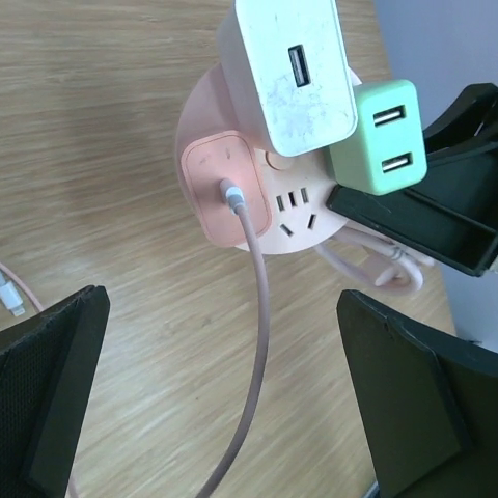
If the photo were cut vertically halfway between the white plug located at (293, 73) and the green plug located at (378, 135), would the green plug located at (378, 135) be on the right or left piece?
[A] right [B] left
A

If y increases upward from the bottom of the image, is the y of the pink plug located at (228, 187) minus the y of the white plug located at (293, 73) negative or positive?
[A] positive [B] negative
B

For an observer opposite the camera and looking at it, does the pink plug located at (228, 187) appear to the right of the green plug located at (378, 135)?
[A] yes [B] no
A

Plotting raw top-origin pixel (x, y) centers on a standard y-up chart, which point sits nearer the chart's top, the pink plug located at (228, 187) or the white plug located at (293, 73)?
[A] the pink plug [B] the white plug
A

